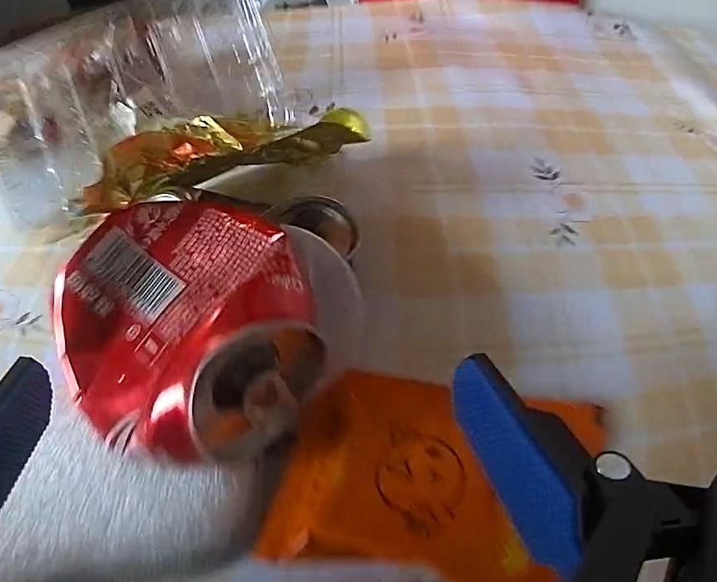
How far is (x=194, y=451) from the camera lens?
138mm

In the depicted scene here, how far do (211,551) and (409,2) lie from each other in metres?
0.468

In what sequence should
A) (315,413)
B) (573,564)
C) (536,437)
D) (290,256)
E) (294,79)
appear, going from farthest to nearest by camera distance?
(294,79), (315,413), (290,256), (536,437), (573,564)

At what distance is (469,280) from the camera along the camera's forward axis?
0.761 feet

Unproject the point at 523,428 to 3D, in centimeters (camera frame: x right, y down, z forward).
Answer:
(3.1, 2.6, 8.9)

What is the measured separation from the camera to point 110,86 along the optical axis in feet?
0.834

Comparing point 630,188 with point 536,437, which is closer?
point 536,437

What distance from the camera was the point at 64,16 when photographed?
1.580 meters

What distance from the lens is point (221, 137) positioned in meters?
0.184

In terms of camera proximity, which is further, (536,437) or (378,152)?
(378,152)

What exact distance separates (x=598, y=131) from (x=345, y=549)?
29.1 centimetres

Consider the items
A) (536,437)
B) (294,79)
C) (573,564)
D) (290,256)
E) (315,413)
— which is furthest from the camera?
(294,79)

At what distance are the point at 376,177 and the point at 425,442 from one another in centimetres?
15.5

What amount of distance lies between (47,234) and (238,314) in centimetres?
18.7

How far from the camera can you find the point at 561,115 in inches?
12.34

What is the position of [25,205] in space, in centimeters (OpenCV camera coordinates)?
(-19.5, -4.7, 24.8)

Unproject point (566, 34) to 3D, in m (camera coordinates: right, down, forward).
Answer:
(0.200, -0.218, 0.389)

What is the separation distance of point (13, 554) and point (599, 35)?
0.550 metres

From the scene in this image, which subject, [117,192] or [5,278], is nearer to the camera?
[117,192]

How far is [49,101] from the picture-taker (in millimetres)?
242

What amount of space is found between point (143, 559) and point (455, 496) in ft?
0.354

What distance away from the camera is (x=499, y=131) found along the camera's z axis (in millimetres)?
302

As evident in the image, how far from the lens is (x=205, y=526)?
15.1cm
